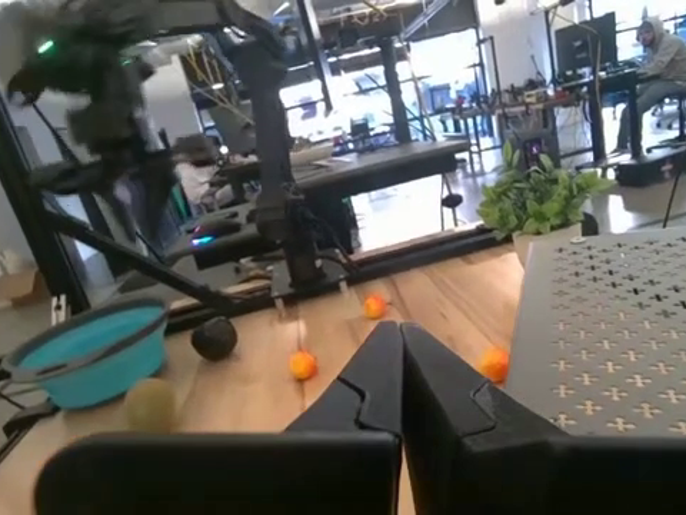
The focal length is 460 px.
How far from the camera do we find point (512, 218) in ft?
1.921

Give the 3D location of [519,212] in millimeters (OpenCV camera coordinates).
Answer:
(229, -58, 592)

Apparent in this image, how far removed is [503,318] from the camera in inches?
21.42

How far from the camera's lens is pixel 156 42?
55.3 centimetres

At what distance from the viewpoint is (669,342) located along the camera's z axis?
17.5 cm

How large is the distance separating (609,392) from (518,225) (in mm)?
461

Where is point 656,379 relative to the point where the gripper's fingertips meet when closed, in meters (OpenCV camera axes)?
(0.095, 0.023, 0.047)

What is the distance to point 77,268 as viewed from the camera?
0.748m

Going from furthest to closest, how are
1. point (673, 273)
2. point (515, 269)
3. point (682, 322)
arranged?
point (515, 269), point (673, 273), point (682, 322)

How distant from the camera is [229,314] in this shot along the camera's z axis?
0.773m

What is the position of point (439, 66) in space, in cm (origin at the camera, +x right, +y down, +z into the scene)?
(85.0, -166.9, 403.2)

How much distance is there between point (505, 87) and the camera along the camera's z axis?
13.489 ft

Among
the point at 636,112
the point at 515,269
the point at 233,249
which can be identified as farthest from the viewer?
the point at 636,112

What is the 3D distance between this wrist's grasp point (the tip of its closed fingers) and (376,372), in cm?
3.3

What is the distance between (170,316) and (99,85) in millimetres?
419

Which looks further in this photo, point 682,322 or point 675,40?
point 675,40

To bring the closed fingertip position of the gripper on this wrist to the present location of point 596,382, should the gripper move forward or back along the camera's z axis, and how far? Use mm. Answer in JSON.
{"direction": "forward", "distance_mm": 54}

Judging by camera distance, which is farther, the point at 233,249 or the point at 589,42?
the point at 589,42

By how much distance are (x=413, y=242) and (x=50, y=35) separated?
633 millimetres

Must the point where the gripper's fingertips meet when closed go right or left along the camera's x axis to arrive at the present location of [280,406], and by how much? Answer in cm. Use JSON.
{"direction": "left", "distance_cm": 7.8}

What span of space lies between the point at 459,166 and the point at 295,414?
89.3cm

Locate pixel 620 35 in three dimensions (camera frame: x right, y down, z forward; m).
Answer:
(2.521, -2.012, 4.081)

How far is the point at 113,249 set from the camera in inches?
28.65

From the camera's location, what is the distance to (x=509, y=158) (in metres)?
0.613

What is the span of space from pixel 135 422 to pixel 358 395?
0.476 meters

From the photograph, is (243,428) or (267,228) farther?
(267,228)

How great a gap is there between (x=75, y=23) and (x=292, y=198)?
34.8 centimetres
